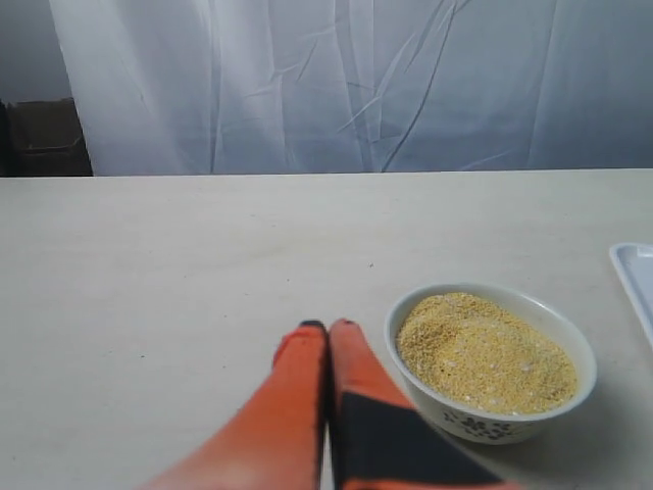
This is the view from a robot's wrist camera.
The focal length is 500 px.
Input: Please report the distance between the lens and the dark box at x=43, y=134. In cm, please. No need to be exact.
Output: It's roughly 85 cm from the lens.
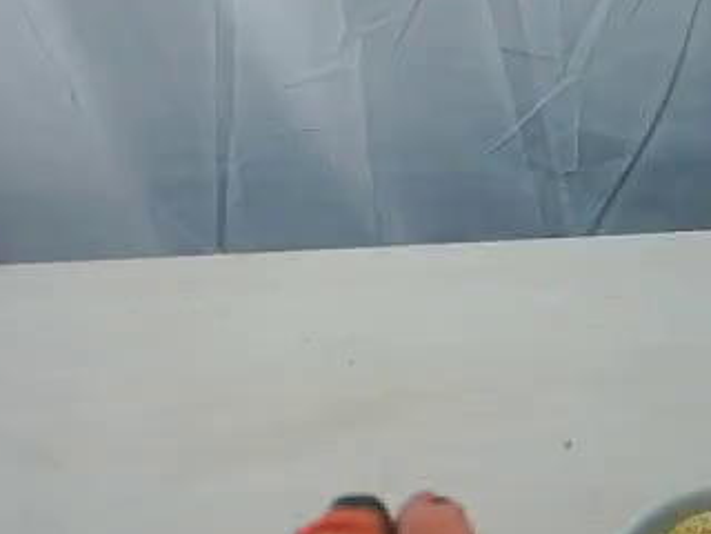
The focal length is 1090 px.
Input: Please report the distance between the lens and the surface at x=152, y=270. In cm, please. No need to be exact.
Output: It's roughly 70 cm from the lens.
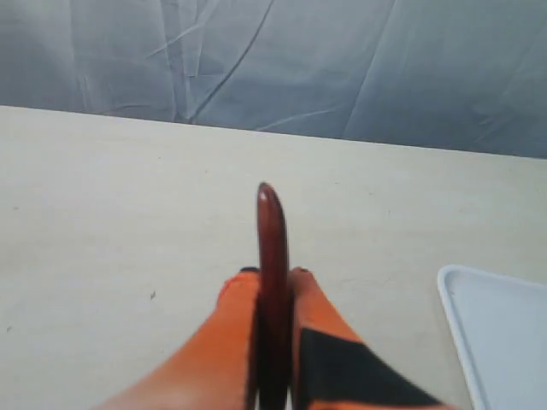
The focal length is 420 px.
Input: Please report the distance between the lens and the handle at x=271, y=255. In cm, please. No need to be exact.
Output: It's roughly 9 cm from the lens.
